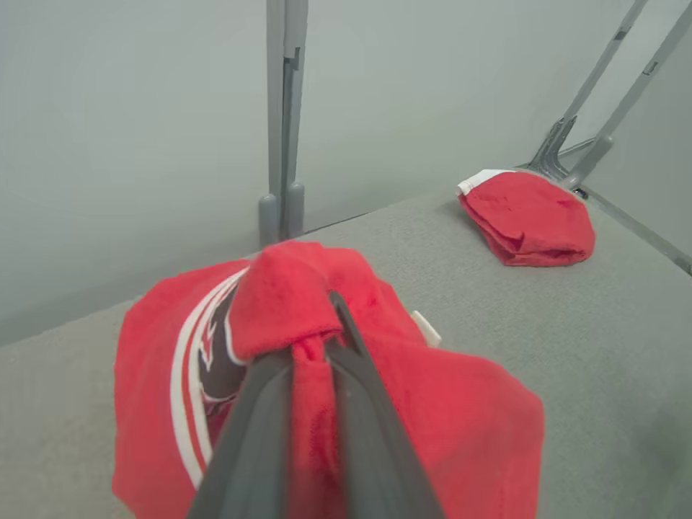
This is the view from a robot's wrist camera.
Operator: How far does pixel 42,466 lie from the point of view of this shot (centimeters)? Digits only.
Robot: 25.2
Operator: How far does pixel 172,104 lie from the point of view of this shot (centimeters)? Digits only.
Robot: 47.4
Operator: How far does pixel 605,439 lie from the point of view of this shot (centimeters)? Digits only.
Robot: 35.1
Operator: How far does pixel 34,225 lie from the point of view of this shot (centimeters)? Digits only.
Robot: 46.8
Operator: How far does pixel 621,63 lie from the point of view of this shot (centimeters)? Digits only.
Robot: 103.2
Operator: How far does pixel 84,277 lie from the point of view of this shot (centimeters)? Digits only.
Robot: 57.8
